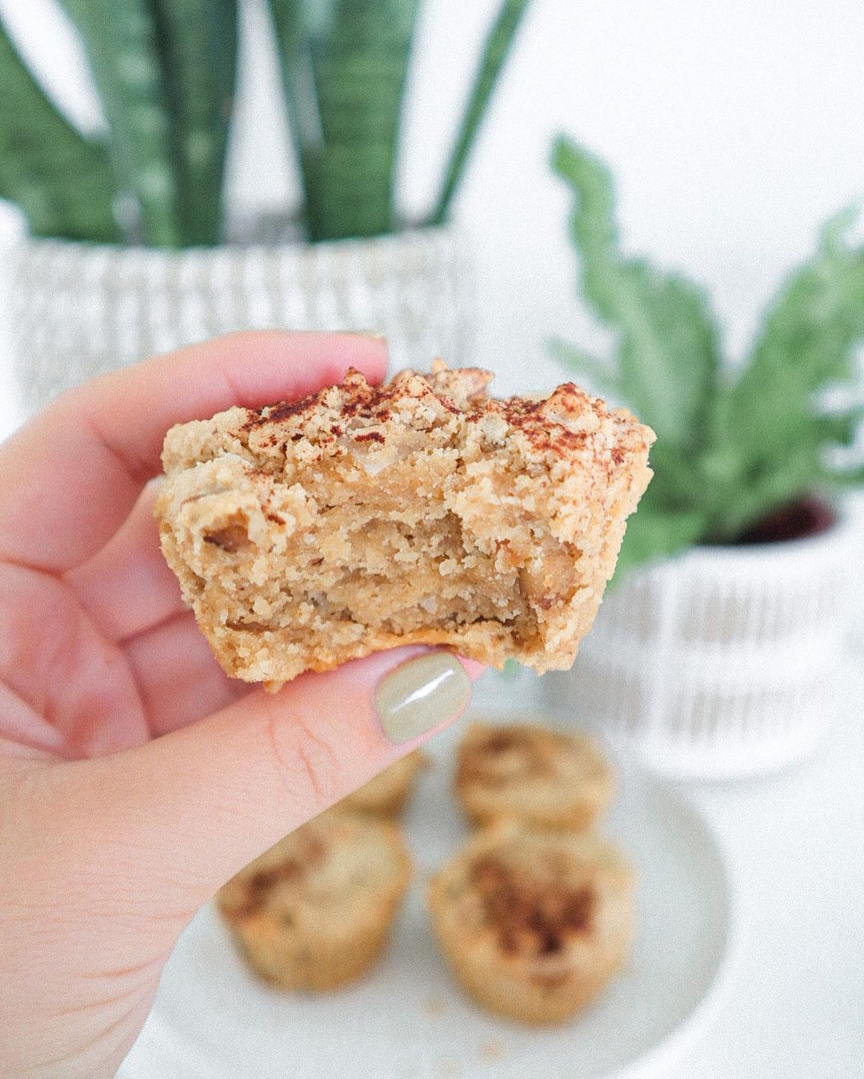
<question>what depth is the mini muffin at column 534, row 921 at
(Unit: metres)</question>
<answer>Around 0.472 m.</answer>
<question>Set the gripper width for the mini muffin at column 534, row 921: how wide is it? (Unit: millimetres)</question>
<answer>Just about 65 mm.</answer>
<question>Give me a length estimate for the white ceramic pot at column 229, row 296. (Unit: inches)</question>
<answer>It's 6.6 in long.</answer>
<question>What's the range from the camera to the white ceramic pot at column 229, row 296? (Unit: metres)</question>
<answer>0.525 m from the camera.</answer>
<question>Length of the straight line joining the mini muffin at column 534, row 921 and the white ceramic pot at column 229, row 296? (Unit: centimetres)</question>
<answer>Just about 24.5 cm.</answer>
